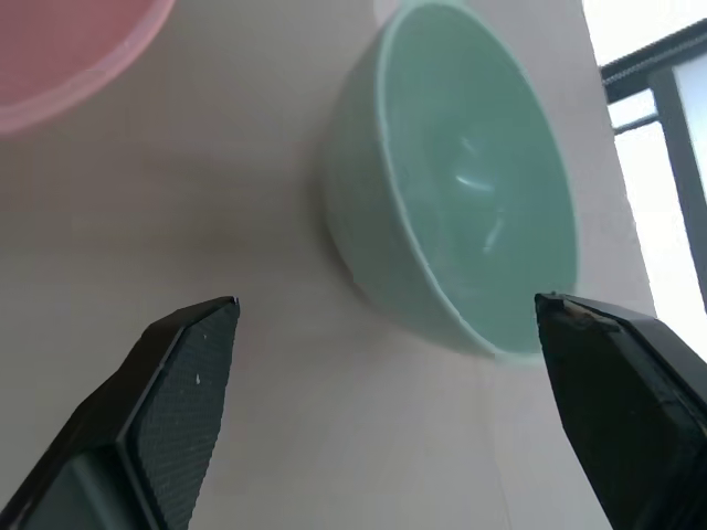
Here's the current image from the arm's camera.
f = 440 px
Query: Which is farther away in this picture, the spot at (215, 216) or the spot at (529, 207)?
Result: The spot at (529, 207)
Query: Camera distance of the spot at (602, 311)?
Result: 7.7cm
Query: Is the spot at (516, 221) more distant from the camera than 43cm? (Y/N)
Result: N
